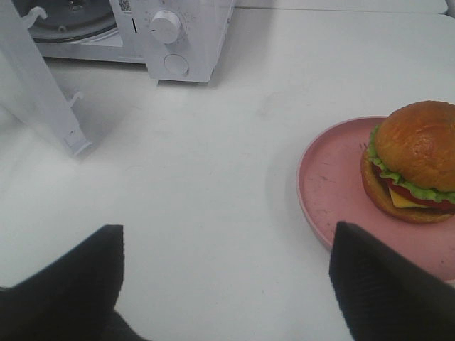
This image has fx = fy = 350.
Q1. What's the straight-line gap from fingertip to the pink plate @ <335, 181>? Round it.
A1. 32 cm

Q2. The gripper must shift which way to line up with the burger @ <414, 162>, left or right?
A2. right

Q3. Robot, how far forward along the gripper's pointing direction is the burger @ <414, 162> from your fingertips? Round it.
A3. 19 cm

